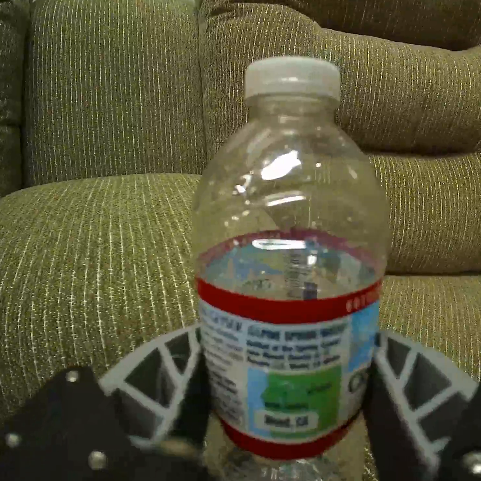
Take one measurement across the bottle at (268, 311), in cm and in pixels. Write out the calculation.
Real span ≈ 4.7 cm
Opposite edges: (199, 311), (378, 311)
Span in pixels = 378 - 199 = 179 px
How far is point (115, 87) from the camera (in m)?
0.479
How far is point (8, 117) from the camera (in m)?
0.383
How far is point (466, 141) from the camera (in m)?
0.515
